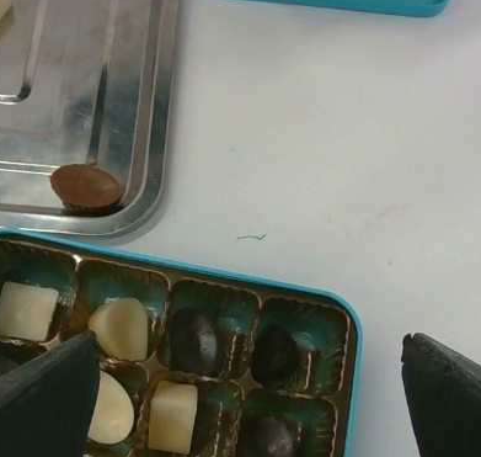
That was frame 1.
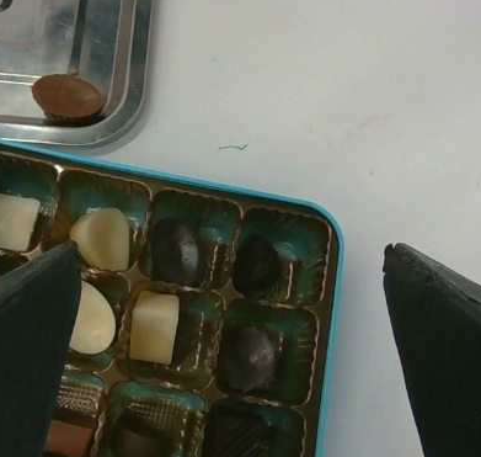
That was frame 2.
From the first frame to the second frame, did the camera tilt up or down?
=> Down.
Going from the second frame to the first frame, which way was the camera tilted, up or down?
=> Up.
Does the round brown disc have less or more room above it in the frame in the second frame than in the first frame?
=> Less.
